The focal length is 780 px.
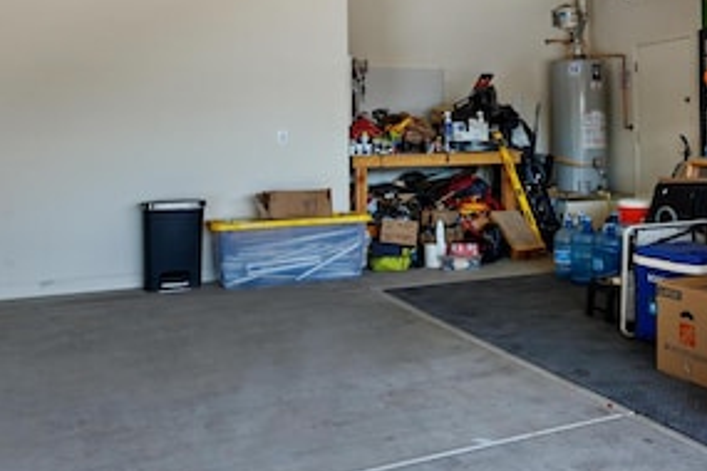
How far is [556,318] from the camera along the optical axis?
4.62 metres

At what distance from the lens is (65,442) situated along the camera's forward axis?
10.6 feet

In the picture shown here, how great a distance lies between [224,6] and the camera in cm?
639

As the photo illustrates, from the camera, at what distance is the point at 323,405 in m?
3.42

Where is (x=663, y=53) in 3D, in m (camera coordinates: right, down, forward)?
(2.94, -1.74, 6.98)

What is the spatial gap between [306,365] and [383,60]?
429 centimetres

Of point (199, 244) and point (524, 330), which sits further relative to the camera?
point (199, 244)

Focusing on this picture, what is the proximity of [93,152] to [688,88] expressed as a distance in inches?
196

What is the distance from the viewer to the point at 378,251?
6726mm

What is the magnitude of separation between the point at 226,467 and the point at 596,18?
663 centimetres

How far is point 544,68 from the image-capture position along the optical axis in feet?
26.5

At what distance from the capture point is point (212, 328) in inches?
194

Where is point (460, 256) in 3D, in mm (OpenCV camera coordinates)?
(931, 176, 6686)

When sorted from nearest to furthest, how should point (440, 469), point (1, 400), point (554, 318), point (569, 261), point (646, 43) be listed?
point (440, 469)
point (1, 400)
point (554, 318)
point (569, 261)
point (646, 43)

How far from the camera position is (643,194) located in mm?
7412

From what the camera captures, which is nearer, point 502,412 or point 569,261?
point 502,412

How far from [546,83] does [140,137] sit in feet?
13.5

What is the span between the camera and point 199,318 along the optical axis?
521cm

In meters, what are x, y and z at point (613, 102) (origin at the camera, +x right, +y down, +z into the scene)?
(2.68, -1.37, 7.67)

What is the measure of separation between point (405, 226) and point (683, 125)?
108 inches

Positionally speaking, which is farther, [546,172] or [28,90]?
[546,172]

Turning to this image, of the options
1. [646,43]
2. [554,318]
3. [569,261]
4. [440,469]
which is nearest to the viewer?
[440,469]

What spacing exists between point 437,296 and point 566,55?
3854 mm
